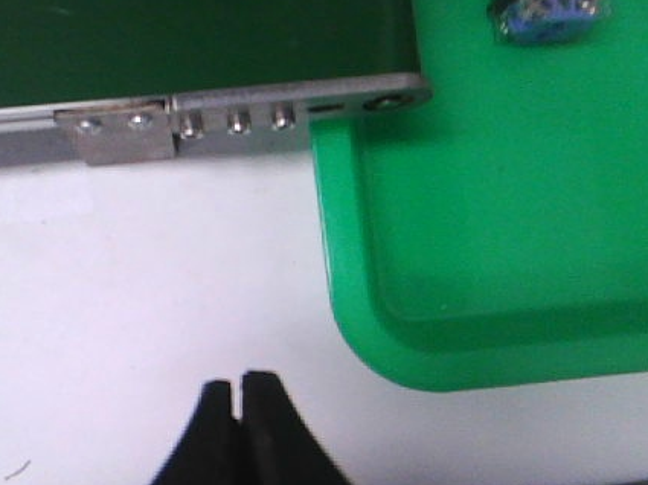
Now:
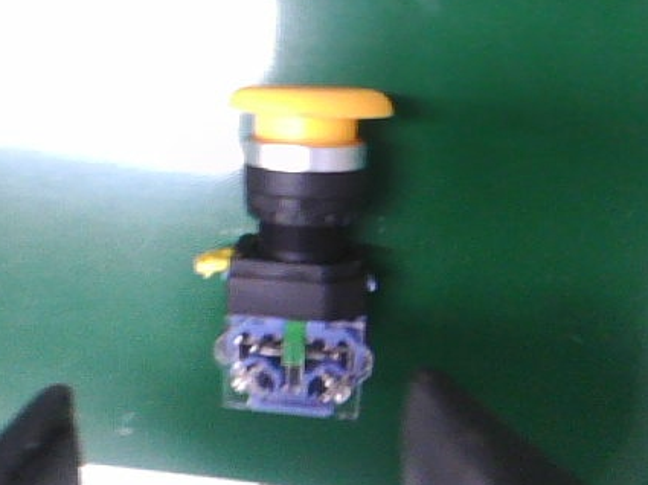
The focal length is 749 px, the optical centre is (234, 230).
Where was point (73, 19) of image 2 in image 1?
out of view
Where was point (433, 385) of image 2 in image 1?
on the gripper
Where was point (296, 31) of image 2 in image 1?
out of view
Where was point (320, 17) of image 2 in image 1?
out of view
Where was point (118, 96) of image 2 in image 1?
out of view
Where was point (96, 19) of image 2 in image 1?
out of view
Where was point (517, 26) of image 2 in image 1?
out of view
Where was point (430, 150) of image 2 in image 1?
out of view
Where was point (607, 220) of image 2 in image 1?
out of view
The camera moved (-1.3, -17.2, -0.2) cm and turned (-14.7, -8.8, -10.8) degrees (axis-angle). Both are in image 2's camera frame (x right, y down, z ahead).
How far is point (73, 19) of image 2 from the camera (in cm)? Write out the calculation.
In image 1: out of view, so can't triangulate
Depth ≈ 19.6 cm
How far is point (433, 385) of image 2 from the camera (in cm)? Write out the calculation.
In image 1: it moves with the camera, so can't triangulate
Depth ≈ 10.9 cm
